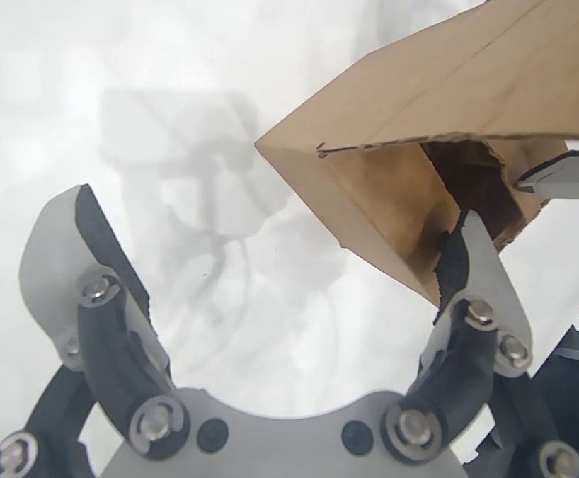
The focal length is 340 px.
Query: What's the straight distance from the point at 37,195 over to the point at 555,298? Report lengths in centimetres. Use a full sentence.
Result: In the real scene, the point at 37,195 and the point at 555,298 are separated by 36.0 centimeters, point to point.
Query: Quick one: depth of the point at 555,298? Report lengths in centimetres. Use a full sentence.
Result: In this image, the depth of the point at 555,298 is roughly 27.7 centimeters.
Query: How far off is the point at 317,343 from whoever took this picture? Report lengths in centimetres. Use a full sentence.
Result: The camera is separated from the point at 317,343 by 21.1 centimeters.
